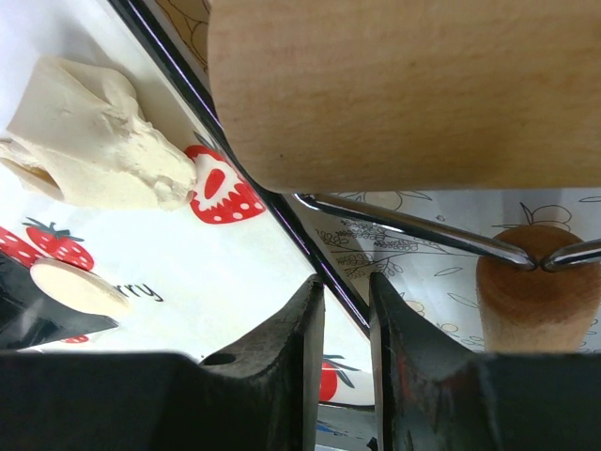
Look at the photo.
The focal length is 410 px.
lateral correction for the dough at (x=77, y=288) = left
the dough at (x=77, y=288) forward separation from fingertips along the gripper's pointing direction = 0.039 metres
